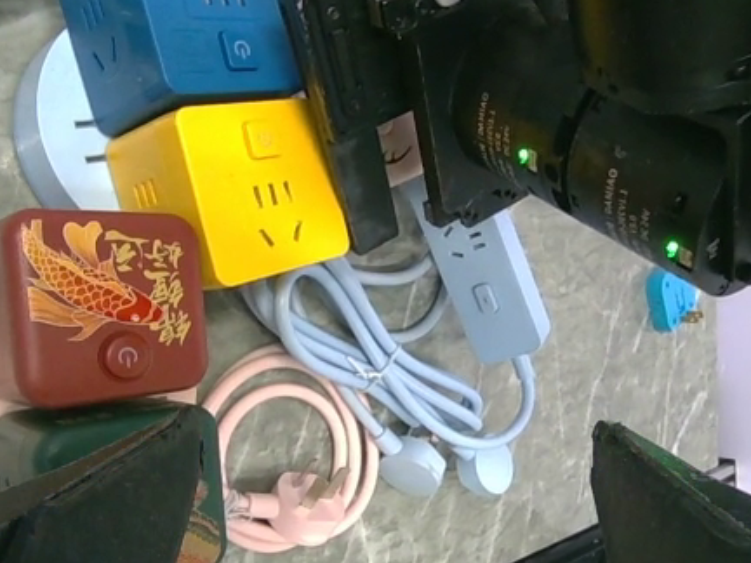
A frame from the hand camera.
If the robot clears objects from right to left in the image, which does it pick first, the yellow cube at (x=242, y=183) or the dark red dragon cube at (x=86, y=304)?
[1] the yellow cube [2] the dark red dragon cube
1
To pass between the dark red dragon cube at (x=86, y=304) and the yellow cube at (x=242, y=183) without going around either, which side of the yellow cube at (x=242, y=183) should the fingers skim past, left or right?
[1] right [2] left
2
If the photo were flipped vertically, which side would the blue cube at (x=190, y=18) be on, left or right?
[1] left [2] right
1
If the photo were rotated 90 degrees clockwise, which would be further left: the yellow cube at (x=242, y=183) or the dark red dragon cube at (x=86, y=304)?
[1] the yellow cube [2] the dark red dragon cube
2
